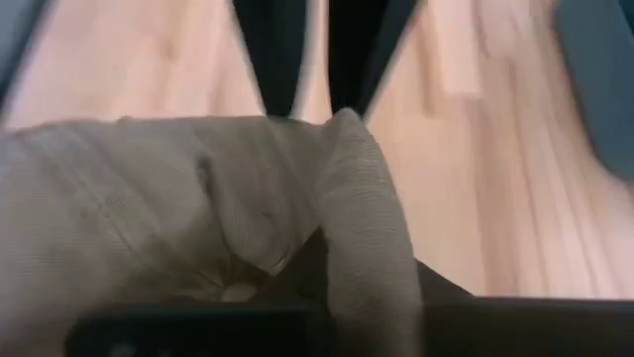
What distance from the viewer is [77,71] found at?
1.058 feet

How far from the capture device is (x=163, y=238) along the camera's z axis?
0.519 ft

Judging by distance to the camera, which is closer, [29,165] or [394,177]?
[29,165]

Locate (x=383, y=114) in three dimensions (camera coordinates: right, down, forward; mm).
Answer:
(68, -65, 316)

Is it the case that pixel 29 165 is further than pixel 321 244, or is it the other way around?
pixel 29 165

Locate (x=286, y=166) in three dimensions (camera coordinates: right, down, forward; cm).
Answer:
(-1.3, -0.6, 14.3)

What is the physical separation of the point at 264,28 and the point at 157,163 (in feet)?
0.346

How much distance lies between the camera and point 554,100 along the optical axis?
327 mm

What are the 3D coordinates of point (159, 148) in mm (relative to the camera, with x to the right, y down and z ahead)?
(-74, -15, 153)

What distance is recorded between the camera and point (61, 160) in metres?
0.154

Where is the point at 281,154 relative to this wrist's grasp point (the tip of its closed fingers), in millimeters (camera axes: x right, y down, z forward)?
(-25, -30, 33)

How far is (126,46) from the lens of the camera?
1.100ft

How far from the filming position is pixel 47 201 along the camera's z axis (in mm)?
152

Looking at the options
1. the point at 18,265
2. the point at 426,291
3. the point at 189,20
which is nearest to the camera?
the point at 426,291

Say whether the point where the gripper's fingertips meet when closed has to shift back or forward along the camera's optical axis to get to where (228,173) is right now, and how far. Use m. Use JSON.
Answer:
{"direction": "forward", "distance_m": 0.043}

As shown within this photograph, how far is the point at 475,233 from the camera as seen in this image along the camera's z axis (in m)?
0.278

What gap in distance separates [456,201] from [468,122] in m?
0.085

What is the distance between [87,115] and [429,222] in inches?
13.17

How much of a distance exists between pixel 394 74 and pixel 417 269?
0.298 m

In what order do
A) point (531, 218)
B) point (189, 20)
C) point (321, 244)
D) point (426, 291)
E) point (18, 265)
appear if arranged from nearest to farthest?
point (426, 291), point (321, 244), point (18, 265), point (531, 218), point (189, 20)

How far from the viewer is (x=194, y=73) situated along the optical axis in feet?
1.069

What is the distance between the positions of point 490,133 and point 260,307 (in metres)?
0.335

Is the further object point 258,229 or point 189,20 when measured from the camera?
point 189,20

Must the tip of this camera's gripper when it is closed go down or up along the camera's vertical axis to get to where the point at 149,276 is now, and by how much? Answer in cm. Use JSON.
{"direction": "down", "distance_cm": 3.0}

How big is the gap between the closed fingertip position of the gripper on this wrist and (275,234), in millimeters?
56

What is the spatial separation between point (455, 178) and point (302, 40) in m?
0.261

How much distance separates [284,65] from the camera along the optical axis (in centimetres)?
7.3
